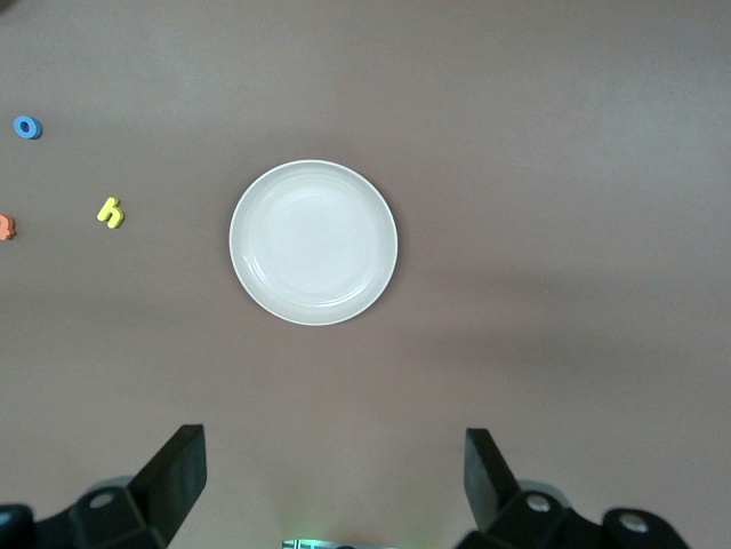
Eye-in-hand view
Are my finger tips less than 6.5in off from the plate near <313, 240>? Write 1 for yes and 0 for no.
0
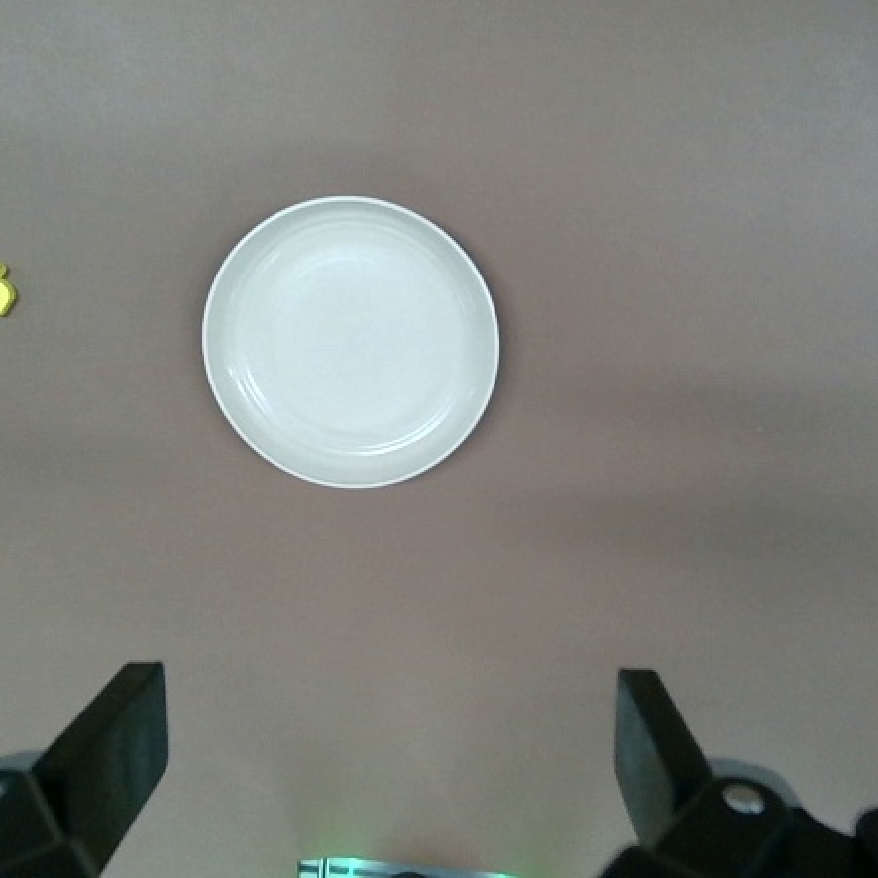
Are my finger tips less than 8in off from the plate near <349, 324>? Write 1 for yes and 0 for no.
0
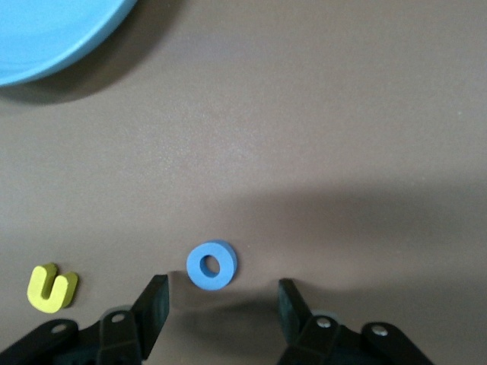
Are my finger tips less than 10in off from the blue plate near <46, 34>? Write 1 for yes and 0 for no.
1
